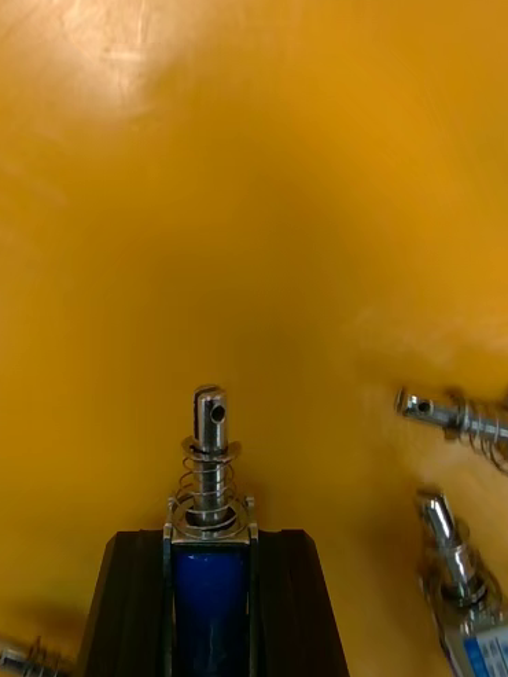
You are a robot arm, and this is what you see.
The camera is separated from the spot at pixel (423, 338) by 3.9 in.
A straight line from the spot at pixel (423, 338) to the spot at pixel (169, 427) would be 1.9 in long.
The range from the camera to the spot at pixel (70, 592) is 4.5 in.
